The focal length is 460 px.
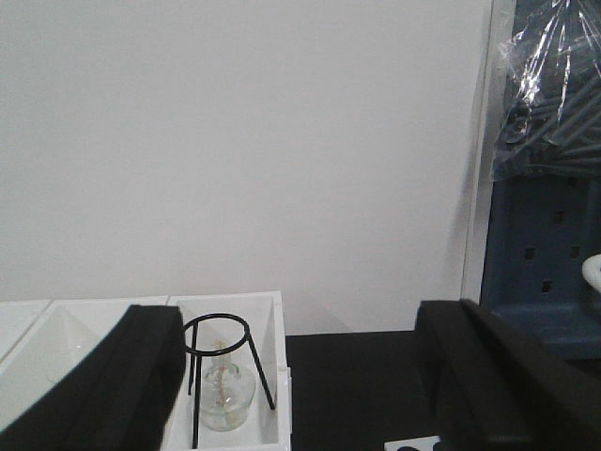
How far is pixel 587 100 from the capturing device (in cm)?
58.5

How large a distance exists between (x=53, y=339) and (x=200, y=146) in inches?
12.60

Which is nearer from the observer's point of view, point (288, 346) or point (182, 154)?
point (182, 154)

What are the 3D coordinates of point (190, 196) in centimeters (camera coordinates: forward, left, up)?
(67.2, 15.9, 2.0)

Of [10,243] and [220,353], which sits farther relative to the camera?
[10,243]

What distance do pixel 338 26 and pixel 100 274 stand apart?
0.497 meters

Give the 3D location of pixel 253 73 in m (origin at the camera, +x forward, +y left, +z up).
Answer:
(0.627, 0.063, 0.185)

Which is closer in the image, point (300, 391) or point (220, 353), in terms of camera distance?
point (220, 353)

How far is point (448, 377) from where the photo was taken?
0.293 feet

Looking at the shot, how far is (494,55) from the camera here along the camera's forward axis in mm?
630

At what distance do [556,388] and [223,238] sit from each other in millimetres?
640

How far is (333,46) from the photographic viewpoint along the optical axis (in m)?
0.623

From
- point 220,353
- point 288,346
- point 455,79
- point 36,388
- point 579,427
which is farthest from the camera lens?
point 288,346

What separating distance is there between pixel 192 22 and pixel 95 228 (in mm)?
323

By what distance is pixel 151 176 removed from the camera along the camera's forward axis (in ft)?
2.164

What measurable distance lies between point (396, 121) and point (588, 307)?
422mm

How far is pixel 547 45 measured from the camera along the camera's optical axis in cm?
59.1

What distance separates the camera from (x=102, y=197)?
2.183 ft

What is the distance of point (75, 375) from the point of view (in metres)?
0.086

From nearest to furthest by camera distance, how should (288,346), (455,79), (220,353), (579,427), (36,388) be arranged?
(579,427) < (220,353) < (36,388) < (455,79) < (288,346)

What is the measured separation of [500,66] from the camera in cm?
60.7

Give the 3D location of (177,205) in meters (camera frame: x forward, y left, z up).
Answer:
(0.675, 0.177, 0.007)

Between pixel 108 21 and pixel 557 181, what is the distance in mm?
649
